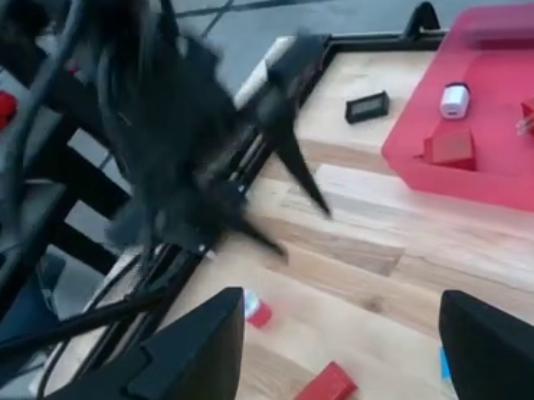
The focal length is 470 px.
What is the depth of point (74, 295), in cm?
186.4
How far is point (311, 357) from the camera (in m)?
0.521
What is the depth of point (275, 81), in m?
0.285
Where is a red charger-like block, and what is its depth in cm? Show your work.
Pixel: (448, 147)
Opposite edges: (425, 150), (474, 150)
Size in pixels = 474 - 425 = 49 px
Physical size ≈ 5.6 cm
Depth = focal length · physical size / size in pixels = 470 · 5.6 / 49 = 53.7 cm
